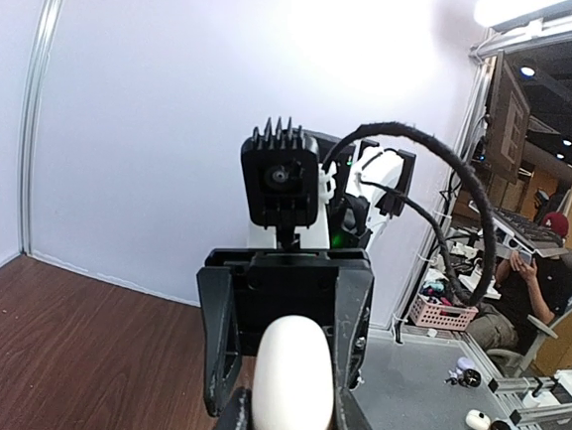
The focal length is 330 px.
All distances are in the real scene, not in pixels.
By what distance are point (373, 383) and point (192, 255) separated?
1.596 ft

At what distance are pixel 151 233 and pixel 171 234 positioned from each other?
50mm

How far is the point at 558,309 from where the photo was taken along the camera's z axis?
1313mm

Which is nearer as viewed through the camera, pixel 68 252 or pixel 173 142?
pixel 173 142

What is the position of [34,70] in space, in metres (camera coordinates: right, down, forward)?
(-0.612, -0.361, 0.604)

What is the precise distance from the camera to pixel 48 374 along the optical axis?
1.294 feet

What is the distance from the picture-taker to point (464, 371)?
0.650 m

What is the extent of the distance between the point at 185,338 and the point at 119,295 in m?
0.197

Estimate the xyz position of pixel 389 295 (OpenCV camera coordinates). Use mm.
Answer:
(258, 200, 791)

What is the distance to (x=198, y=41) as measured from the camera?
2.073 feet

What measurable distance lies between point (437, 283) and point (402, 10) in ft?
2.650

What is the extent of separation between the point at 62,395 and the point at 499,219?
827mm

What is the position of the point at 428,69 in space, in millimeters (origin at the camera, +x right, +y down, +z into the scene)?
(314, -326, 647)

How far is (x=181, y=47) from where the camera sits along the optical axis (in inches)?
24.96

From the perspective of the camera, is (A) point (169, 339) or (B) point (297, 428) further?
(A) point (169, 339)

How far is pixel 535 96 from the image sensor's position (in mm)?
3303

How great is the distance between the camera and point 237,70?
65.0 cm

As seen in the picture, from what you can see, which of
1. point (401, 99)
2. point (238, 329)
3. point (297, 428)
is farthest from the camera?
point (401, 99)

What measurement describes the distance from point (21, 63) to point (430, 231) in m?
1.062

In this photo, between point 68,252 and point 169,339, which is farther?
point 68,252

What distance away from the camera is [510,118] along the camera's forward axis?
22.82 inches

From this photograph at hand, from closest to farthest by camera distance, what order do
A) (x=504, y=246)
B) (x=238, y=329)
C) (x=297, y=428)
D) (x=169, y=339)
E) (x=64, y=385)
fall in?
1. (x=297, y=428)
2. (x=238, y=329)
3. (x=64, y=385)
4. (x=169, y=339)
5. (x=504, y=246)

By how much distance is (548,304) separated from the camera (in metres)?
1.363
